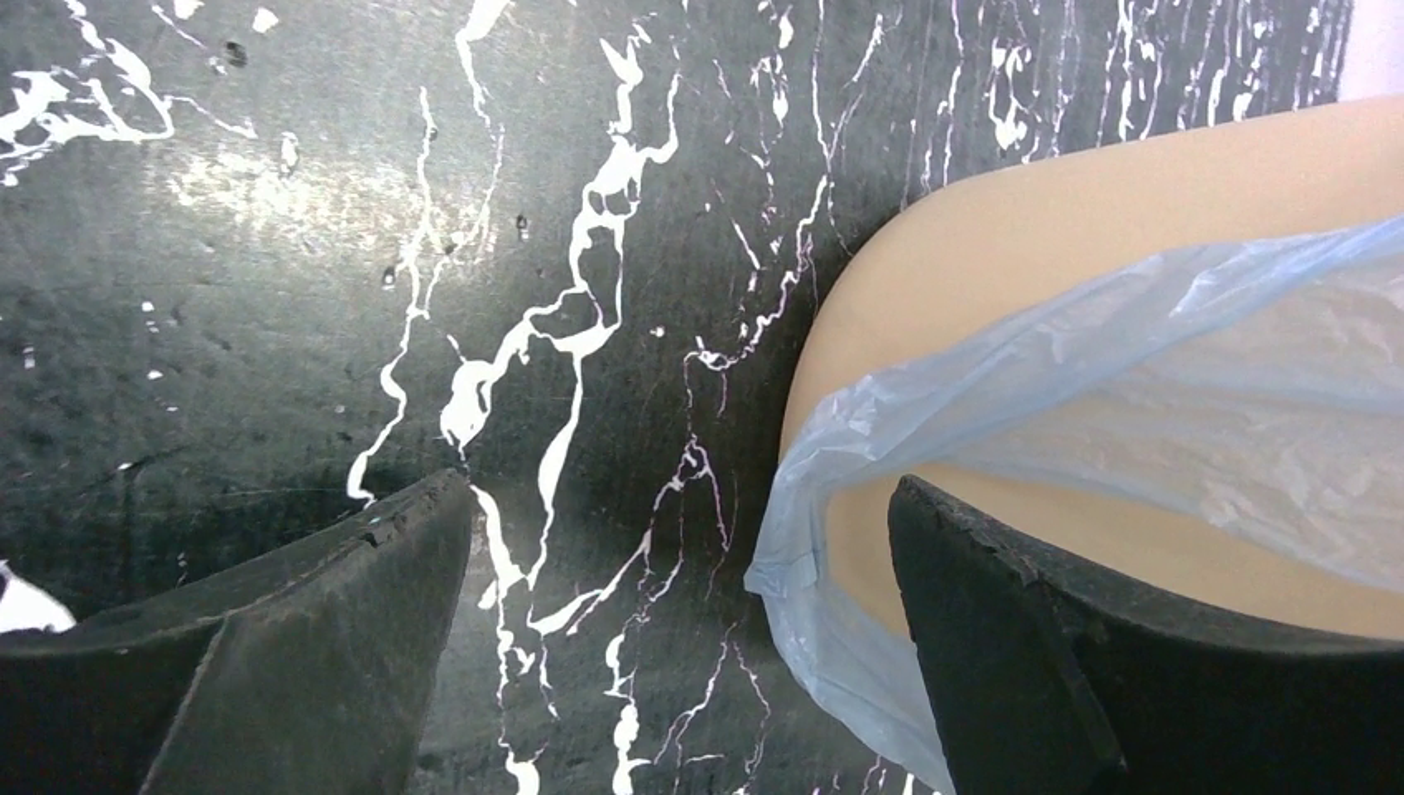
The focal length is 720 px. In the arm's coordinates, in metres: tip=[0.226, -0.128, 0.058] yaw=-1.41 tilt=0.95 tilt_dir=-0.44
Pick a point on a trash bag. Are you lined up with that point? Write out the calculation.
Trash bag: at (1186, 390)
Where the gripper would land if lowered vertically: (562, 451)
Error right in the image ~ 0.050 m
Error up in the image ~ 0.024 m
Image right, in the arm's axes = (cos(yaw), sin(yaw)) = (cos(-1.41), sin(-1.41)) = (0.160, -0.987)
Image up, in the arm's axes = (-sin(yaw), cos(yaw)) = (0.987, 0.160)
Move = error right * image right + error up * image up = 0.050 * (0.160, -0.987) + 0.024 * (0.987, 0.160) = (0.032, -0.046) m
Goal = tip + move = (0.226, -0.128) + (0.032, -0.046) = (0.258, -0.174) m
Length of the move = sqrt(0.032**2 + (-0.046)**2) = 0.056 m
Lined up (within 0.02 m)? 0.056 >= 0.02, so no
